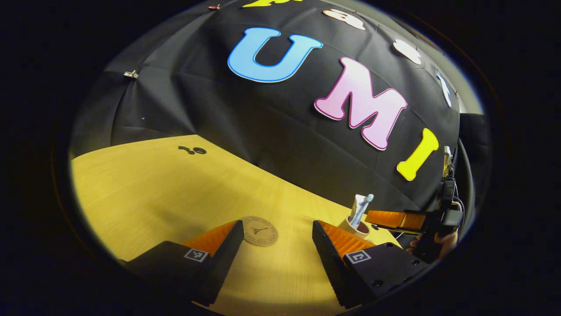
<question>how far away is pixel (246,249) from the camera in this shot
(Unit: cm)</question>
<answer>Around 19.7 cm.</answer>
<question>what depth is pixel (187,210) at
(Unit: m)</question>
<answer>Pixel (187,210) sits about 0.216 m away.</answer>
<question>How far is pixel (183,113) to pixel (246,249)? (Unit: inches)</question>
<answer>25.1 in or so.</answer>
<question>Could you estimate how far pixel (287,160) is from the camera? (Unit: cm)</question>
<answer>It's 56.6 cm away.</answer>
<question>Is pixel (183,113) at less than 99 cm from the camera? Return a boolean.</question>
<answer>True</answer>
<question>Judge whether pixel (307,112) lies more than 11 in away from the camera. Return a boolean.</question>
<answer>True</answer>
